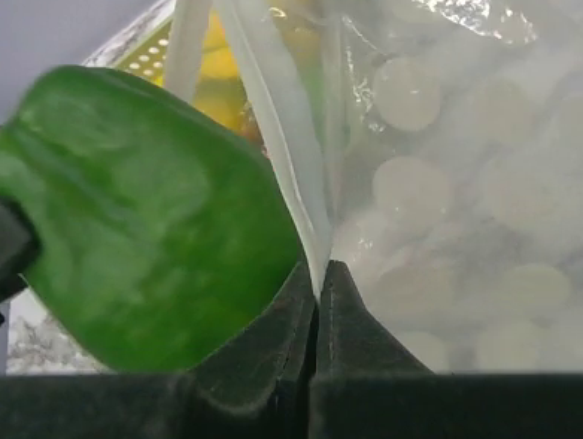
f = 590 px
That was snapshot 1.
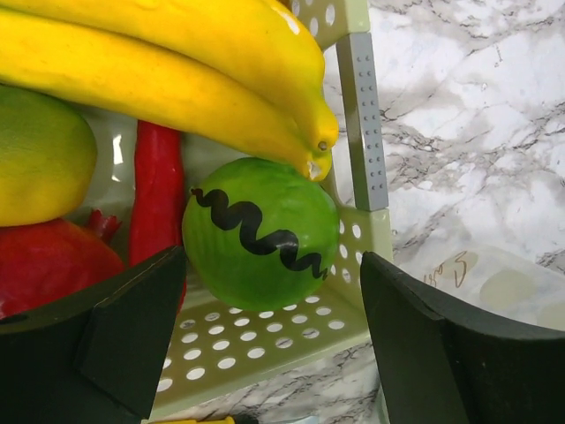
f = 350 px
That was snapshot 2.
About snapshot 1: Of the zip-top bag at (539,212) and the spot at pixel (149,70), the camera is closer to the zip-top bag at (539,212).
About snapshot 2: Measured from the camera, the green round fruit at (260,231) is 15 cm away.
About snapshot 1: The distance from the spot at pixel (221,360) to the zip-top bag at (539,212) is 29 cm.
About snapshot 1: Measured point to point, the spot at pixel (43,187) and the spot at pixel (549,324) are 28 cm apart.
